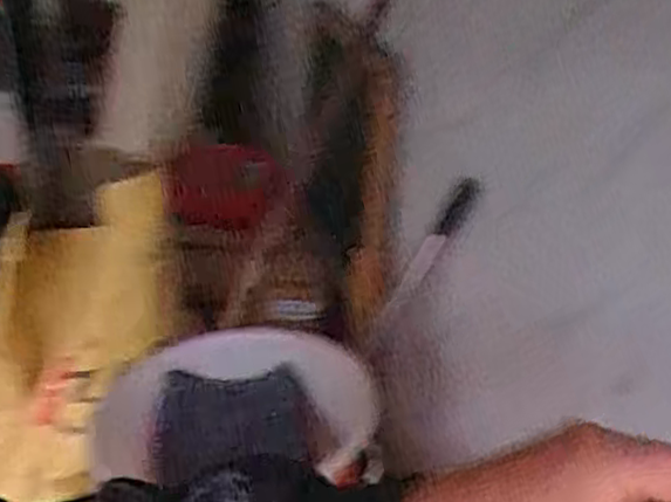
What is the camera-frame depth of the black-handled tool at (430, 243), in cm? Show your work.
Edges: (472, 177), (386, 318)
Physical size across the line of sight ~ 25.9 cm
Size in the image = sqrt((472 - 386)**2 + (318 - 177)**2) = 165 px
Focal length ~ 810 px
Depth = focal length * physical size / size in the image = 810 * 25.9 / 165 = 127.1 cm
